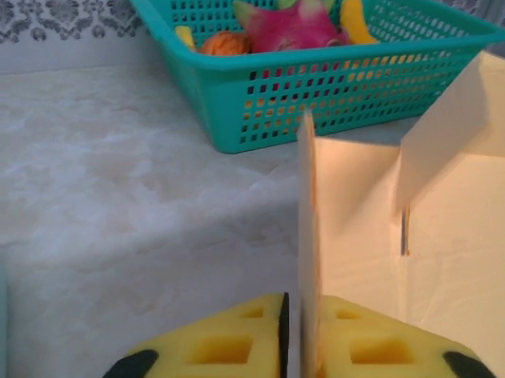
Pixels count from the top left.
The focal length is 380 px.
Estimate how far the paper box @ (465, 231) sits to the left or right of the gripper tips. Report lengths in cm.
right 6.6 cm

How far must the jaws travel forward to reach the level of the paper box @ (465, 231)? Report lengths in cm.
5.5 cm

